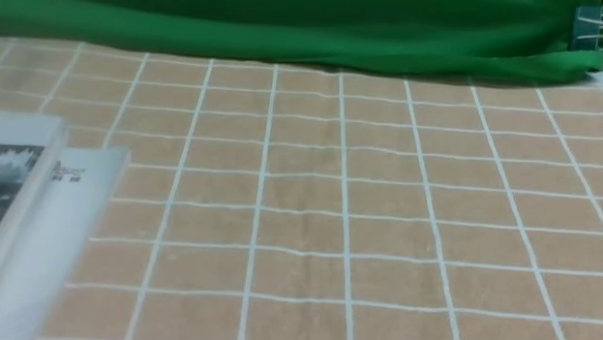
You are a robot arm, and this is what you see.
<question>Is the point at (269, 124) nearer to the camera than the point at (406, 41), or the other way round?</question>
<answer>The point at (269, 124)</answer>
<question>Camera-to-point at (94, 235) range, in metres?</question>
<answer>About 0.422 m</answer>
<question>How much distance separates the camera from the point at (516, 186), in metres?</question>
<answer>About 0.482 m</answer>
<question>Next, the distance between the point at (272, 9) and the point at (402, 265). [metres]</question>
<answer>About 0.287 m</answer>
